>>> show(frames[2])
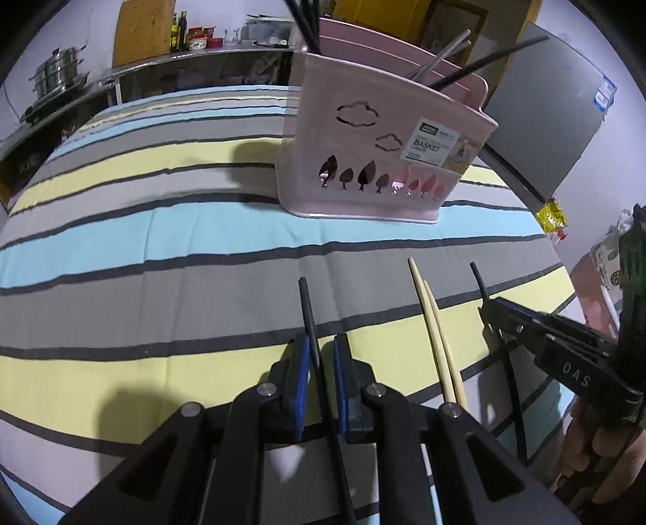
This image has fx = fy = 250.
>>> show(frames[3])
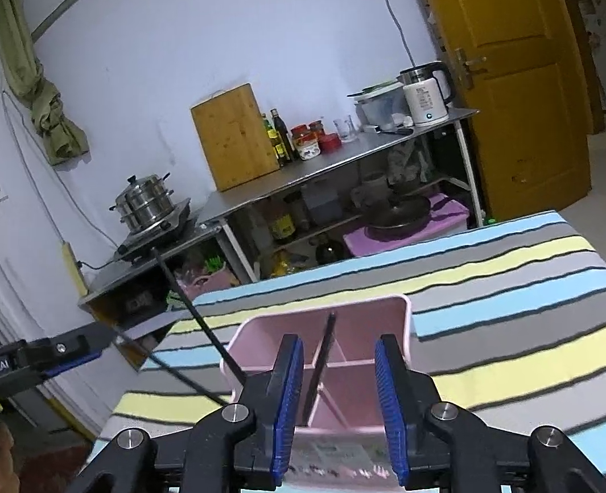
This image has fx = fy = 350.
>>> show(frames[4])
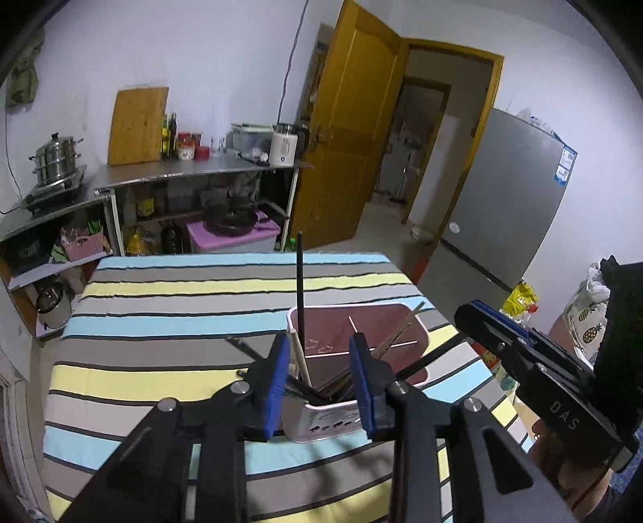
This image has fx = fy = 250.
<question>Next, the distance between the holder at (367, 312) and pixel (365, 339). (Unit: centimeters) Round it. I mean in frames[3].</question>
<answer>Somewhere around 3 cm.</answer>
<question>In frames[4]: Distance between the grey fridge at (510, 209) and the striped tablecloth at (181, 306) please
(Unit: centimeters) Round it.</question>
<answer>Roughly 126 cm in a straight line.</answer>
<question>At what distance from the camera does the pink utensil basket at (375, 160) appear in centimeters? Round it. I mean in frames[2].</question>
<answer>15 cm or so.</answer>
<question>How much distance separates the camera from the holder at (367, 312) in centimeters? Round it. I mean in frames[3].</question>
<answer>26 cm or so.</answer>
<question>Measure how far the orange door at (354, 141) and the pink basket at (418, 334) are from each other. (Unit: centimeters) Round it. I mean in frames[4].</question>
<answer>My estimate is 171 cm.</answer>
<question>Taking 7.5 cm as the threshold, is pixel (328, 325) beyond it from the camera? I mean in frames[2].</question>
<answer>yep</answer>
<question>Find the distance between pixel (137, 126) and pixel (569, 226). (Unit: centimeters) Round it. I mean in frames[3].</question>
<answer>173 cm</answer>
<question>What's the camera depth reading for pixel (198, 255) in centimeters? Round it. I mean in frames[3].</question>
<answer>Around 136 cm.</answer>
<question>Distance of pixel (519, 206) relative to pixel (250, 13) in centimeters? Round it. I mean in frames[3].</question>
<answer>Looks like 163 cm.</answer>
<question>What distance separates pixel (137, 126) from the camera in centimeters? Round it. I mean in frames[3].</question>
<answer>151 cm, roughly.</answer>
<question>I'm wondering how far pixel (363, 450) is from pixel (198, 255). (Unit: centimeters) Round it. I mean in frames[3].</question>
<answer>Estimated: 125 cm.</answer>
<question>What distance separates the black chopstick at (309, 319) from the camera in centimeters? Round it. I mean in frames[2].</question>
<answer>Looks like 13 cm.</answer>
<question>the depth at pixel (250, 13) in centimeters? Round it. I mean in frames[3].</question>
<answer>I'd estimate 139 cm.</answer>
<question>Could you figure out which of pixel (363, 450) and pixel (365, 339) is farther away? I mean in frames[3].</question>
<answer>Pixel (365, 339) is farther.</answer>
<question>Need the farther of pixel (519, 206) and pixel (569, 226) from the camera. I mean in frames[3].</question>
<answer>Looks like pixel (519, 206).</answer>
